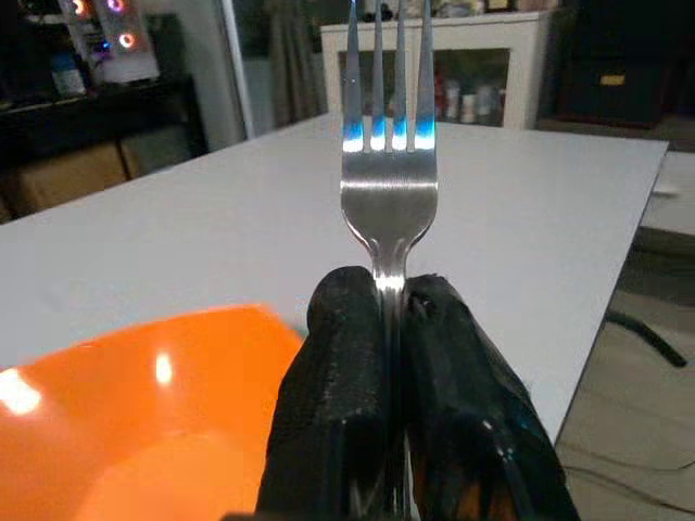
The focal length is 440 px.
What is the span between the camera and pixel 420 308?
7.7 centimetres

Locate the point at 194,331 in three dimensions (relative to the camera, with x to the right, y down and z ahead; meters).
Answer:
(-0.091, 0.041, 0.257)

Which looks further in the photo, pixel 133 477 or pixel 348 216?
pixel 133 477

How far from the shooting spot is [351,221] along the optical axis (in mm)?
109

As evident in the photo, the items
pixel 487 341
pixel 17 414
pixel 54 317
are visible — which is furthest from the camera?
pixel 54 317

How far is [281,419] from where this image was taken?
2.53 inches

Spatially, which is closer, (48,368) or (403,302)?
(403,302)

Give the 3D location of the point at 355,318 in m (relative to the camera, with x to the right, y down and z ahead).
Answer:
(0.001, 0.010, 0.074)

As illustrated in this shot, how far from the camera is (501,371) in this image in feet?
0.22

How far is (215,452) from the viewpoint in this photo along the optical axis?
0.24 metres

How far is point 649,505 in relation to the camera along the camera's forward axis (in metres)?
0.82

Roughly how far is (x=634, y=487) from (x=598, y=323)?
0.76m

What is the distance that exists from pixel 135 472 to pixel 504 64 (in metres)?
1.15

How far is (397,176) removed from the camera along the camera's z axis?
0.11m

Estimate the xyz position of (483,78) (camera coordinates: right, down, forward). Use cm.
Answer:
(34.3, -47.3, 113.7)

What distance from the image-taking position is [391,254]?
104 mm

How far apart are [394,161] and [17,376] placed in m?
0.23

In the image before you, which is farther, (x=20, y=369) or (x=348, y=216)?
(x=20, y=369)

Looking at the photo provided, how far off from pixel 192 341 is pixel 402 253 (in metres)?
0.19

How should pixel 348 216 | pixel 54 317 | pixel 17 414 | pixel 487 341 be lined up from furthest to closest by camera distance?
pixel 54 317 > pixel 17 414 > pixel 348 216 > pixel 487 341

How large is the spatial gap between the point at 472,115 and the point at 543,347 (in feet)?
3.31

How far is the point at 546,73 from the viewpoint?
1.13 metres

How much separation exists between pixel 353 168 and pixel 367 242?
0.02 meters
